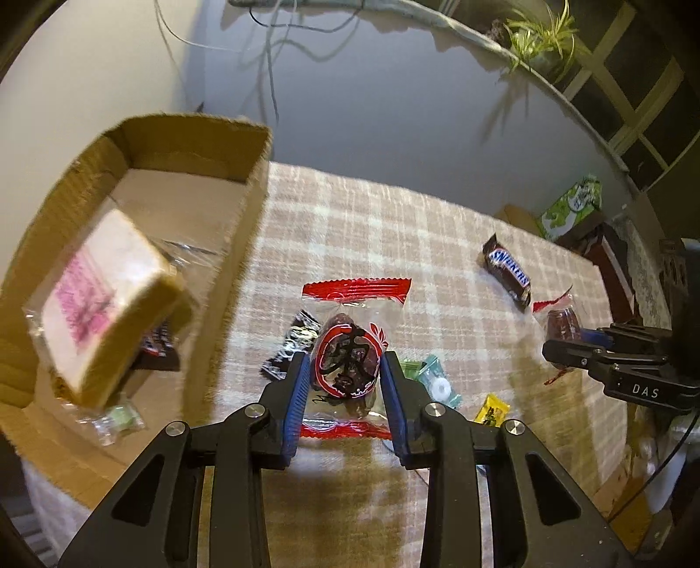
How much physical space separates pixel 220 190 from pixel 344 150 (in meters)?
0.52

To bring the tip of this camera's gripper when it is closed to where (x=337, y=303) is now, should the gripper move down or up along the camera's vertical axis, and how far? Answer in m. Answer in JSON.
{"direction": "up", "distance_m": 0.029}

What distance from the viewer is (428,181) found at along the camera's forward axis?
2.357ft

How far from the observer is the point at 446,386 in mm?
182

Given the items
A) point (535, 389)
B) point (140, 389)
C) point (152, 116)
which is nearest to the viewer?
point (140, 389)

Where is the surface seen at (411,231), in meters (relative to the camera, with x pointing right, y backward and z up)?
(0.062, -0.241, 0.056)

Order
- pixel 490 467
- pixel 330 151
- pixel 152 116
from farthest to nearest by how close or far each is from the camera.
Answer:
pixel 330 151 > pixel 152 116 > pixel 490 467

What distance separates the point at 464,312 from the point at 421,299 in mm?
45

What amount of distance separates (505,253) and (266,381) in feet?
0.83

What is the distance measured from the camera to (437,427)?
0.07m

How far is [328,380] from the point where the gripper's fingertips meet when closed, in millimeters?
19

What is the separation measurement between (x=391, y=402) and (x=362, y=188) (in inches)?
8.40

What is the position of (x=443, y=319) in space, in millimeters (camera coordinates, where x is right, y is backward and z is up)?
(82, -211, -23)

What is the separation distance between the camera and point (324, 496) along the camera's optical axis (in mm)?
132

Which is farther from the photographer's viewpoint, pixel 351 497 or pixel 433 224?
pixel 433 224

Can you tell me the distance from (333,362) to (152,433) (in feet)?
0.41

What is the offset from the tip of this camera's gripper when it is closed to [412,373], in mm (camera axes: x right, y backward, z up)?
(48, -48, -23)

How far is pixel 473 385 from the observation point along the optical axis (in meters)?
0.19

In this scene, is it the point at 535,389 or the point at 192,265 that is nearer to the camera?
the point at 192,265

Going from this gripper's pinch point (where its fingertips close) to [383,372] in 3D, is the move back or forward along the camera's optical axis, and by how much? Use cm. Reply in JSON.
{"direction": "back", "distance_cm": 2.3}

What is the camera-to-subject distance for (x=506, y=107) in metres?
0.46

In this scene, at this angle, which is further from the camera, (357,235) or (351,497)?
(357,235)

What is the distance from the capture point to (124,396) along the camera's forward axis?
11.7cm

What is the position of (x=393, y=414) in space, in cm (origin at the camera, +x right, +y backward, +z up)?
(1.7, -8.3, -4.2)

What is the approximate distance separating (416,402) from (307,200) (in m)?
0.19

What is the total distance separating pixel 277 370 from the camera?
0.16 m

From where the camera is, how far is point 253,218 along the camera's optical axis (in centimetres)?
17.6
